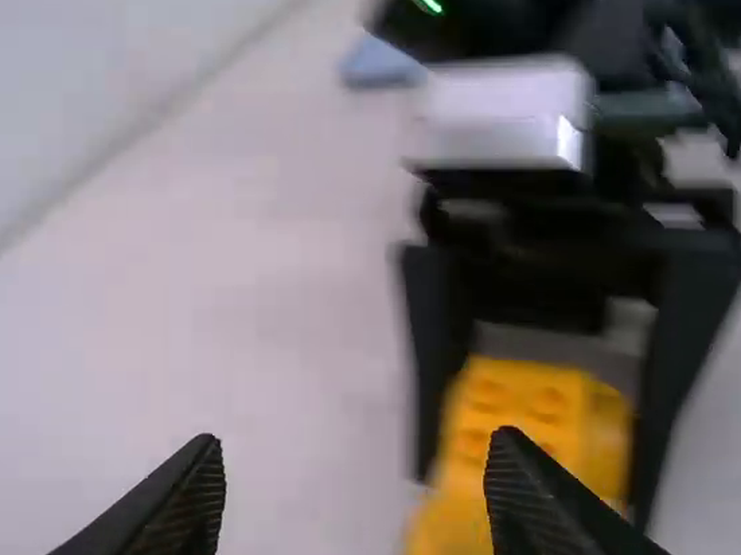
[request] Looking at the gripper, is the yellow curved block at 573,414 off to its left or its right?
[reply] right
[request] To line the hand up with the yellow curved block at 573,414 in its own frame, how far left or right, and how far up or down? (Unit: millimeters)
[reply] 65 millimeters to the right, 35 millimeters down
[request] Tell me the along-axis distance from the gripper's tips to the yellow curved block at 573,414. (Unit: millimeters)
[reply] ~51 millimeters
